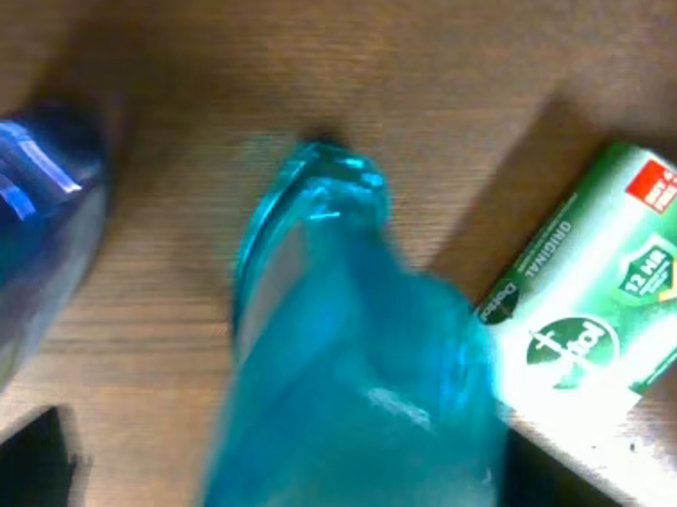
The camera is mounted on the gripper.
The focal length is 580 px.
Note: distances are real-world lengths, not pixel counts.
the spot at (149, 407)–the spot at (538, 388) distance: 13.7 centimeters
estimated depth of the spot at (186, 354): 20.9 centimeters
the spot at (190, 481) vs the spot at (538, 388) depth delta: 3.7 centimeters
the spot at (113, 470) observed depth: 22.4 centimeters
